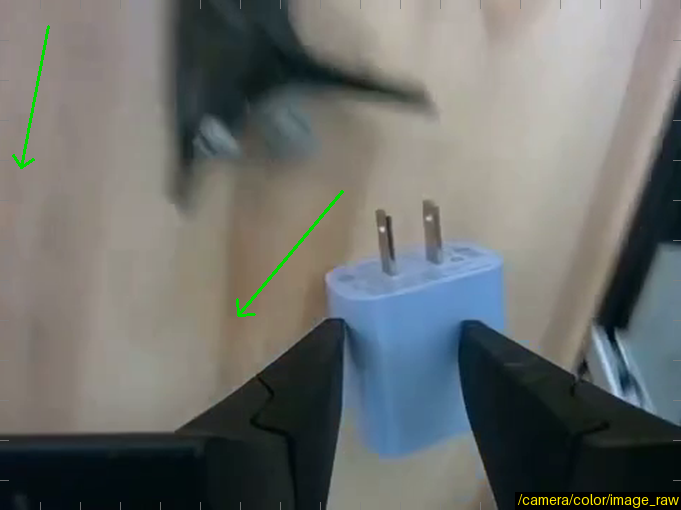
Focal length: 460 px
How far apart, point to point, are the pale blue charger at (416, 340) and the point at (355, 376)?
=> 1.6 centimeters.
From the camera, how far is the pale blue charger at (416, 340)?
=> 9.5 centimeters.
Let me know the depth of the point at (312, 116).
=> 8.4 centimeters.
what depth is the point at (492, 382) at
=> 8.2 centimeters.
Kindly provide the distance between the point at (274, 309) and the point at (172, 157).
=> 3.4 centimeters.
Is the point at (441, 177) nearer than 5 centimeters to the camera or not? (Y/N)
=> N.
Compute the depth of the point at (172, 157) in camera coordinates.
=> 8.2 centimeters.
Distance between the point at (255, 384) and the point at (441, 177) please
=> 5.2 centimeters.
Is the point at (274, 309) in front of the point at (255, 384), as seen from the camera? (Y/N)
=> N.
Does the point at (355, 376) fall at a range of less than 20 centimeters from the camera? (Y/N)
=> Y.
